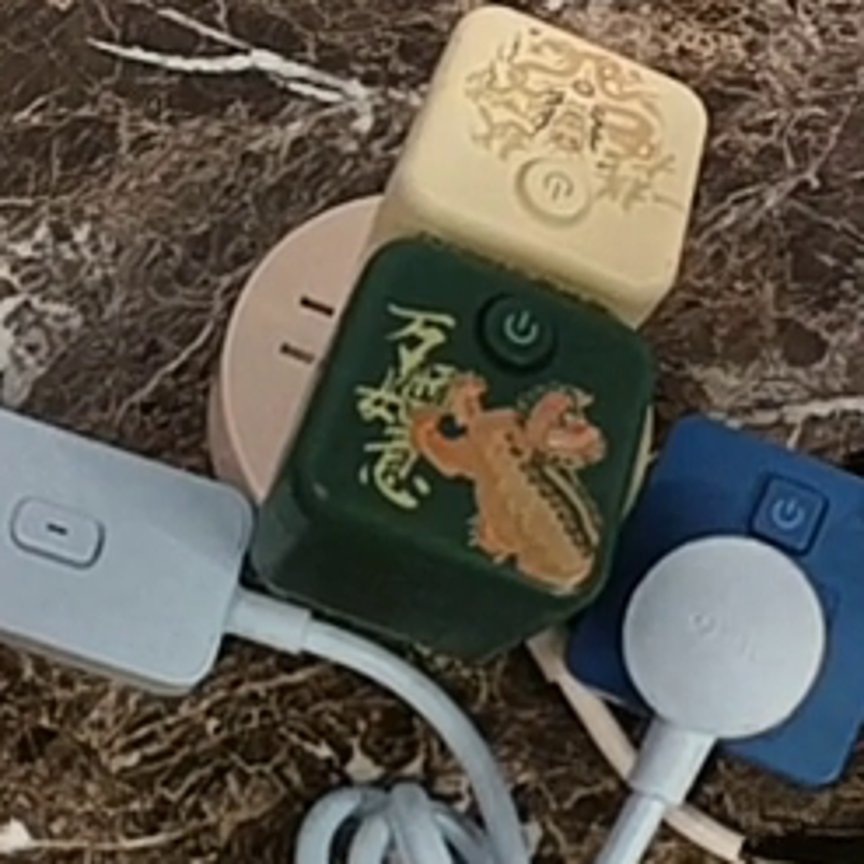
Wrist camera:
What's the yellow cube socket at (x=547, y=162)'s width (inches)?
The yellow cube socket at (x=547, y=162): about 2.2in.
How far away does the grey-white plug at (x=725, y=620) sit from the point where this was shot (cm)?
Roughly 20.7cm.
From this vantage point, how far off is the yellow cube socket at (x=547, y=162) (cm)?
Estimated at 22.4cm.
